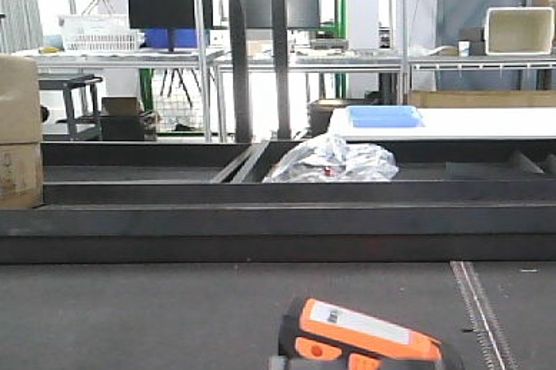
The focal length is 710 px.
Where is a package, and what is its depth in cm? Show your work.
Position in the image: (322, 159)
Edge pixels: (283, 157), (393, 157)
Span in the image = 393 - 283 = 110 px
Actual span ~ 27.3 cm
Distance = focal length * actual span / span in the image = 710 * 27.3 / 110 = 176.2 cm
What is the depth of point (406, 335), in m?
0.398
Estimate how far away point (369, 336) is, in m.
0.377
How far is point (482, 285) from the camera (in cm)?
89.1
